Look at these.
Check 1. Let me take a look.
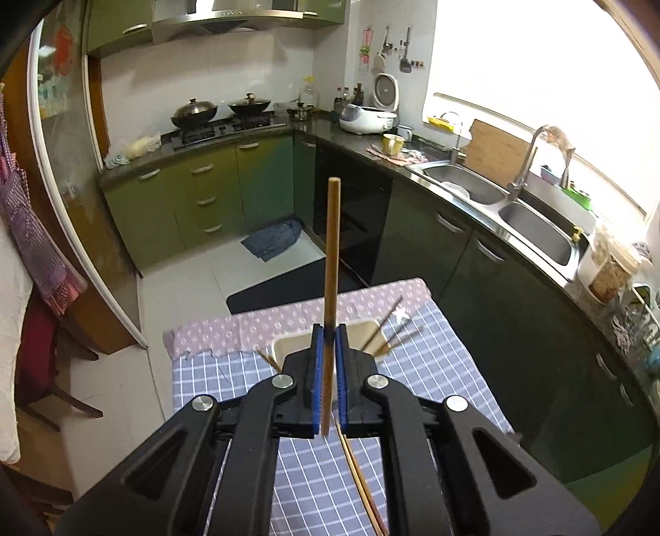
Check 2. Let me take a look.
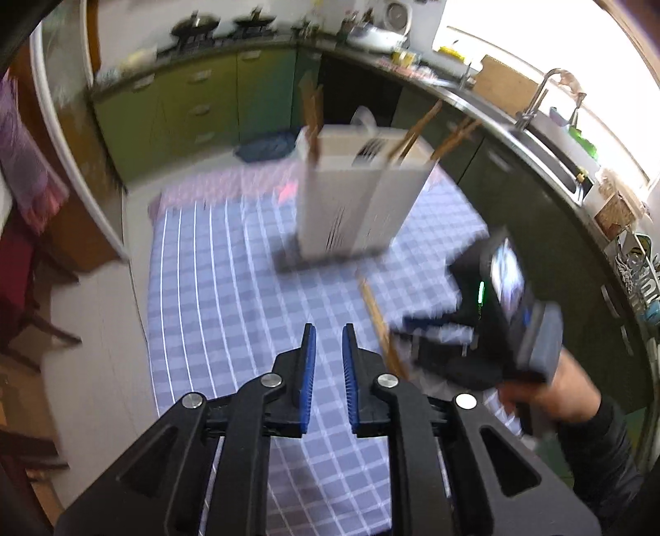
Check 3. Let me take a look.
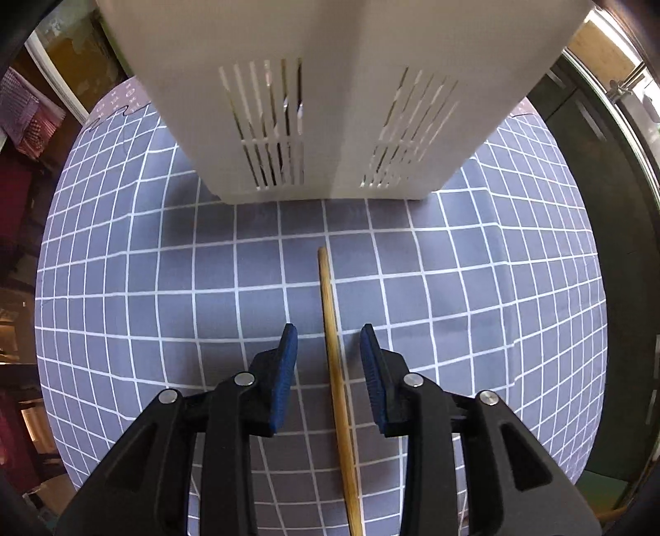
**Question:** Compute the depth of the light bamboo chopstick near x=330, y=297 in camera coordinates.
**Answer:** The depth is 13.5 centimetres.

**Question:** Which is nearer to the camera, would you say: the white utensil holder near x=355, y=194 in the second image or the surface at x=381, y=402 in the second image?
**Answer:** Should be the surface at x=381, y=402 in the second image.

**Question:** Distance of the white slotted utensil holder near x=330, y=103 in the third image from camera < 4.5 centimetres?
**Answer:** Nope

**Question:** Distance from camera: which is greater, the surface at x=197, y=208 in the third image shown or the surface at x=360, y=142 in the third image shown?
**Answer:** The surface at x=197, y=208 in the third image shown, I'd say.

